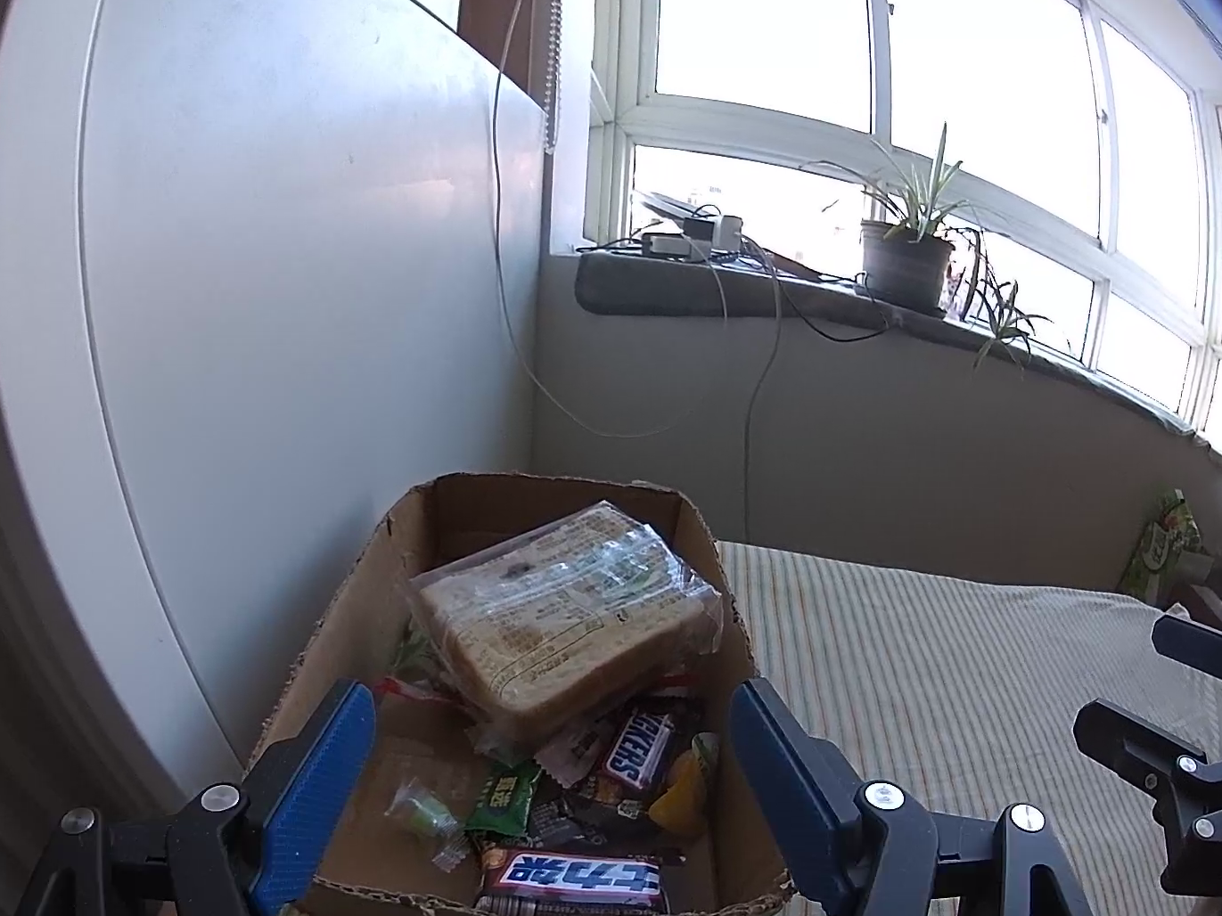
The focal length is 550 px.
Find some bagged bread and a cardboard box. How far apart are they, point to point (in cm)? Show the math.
Bagged bread: at (563, 625), depth ≈ 21.9 cm
Cardboard box: at (349, 625), depth ≈ 22.9 cm
Difference in the image plane ≈ 9.4 cm
Depth difference = 22.9 - 21.9 = 1.0 cm
Total distance = √(difference in the image plane² + depth difference²) = √(9.4² + 1.0²) = 9.5 cm
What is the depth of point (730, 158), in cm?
110.1
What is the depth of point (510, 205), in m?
0.487
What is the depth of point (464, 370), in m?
0.459
